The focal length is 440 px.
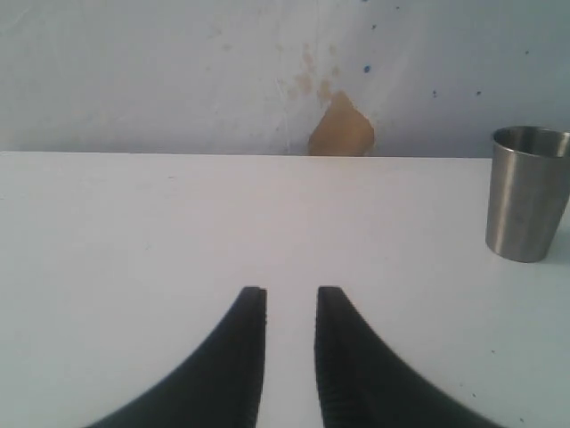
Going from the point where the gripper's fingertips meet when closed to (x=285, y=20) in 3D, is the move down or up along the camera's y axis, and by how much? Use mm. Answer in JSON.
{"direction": "up", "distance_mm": 290}

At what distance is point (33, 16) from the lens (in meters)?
0.676

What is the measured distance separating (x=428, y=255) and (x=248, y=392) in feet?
1.361

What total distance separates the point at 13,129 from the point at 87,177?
0.232 meters

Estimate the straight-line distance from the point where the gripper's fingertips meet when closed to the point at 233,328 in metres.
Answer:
0.031

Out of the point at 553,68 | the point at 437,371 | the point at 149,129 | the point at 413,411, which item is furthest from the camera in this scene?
the point at 149,129

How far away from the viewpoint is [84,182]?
0.653m

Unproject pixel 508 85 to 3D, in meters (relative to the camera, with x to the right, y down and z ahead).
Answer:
(0.346, -0.167, 0.680)

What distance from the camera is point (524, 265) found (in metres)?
0.445

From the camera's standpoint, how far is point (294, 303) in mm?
402

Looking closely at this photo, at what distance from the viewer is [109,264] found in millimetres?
465

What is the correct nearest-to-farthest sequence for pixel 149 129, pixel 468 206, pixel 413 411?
1. pixel 413 411
2. pixel 468 206
3. pixel 149 129

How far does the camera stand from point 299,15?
649 mm

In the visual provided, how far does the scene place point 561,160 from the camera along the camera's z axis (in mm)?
384

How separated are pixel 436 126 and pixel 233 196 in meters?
0.363

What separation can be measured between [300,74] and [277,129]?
10.2cm

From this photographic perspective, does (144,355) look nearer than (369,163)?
Yes

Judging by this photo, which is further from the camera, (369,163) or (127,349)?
(369,163)

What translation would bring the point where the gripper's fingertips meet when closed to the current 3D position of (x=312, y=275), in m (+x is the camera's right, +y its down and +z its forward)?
(0.027, 0.049, 0.320)

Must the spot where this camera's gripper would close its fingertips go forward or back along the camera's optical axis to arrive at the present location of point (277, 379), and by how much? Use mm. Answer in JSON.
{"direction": "forward", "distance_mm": 208}

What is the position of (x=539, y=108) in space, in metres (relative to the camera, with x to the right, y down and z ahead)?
(0.401, -0.135, 0.695)

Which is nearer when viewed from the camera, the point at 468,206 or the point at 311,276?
the point at 311,276

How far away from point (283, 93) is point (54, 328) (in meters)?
0.477

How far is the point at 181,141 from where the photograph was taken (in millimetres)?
772

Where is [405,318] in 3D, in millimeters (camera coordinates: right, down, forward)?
(106, 107, 381)

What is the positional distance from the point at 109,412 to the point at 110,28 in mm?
568

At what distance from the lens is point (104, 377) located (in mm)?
333
